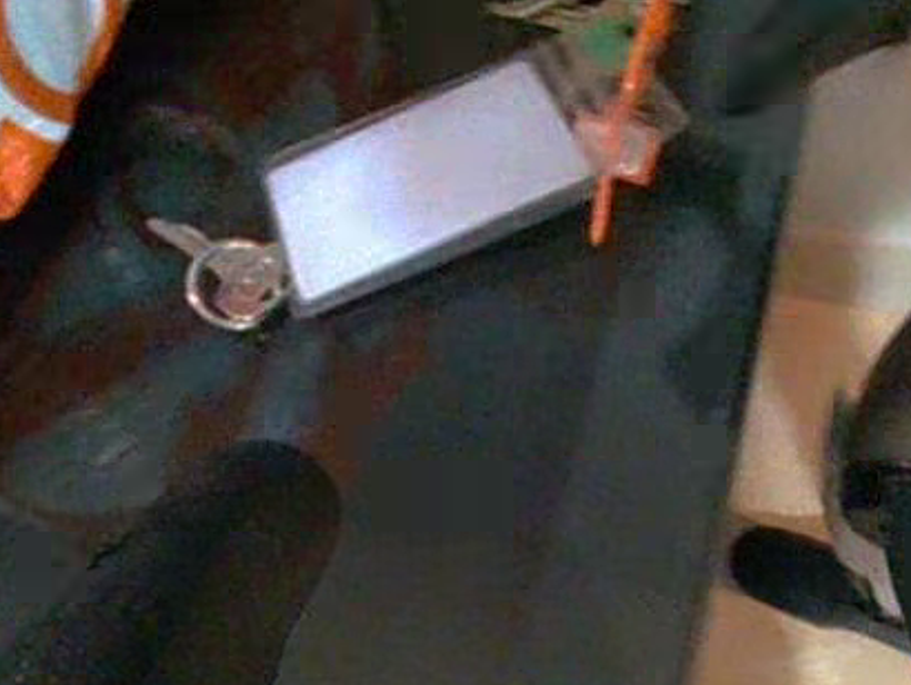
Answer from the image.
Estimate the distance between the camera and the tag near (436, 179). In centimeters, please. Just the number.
24.0

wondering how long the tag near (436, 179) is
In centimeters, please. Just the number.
8.5

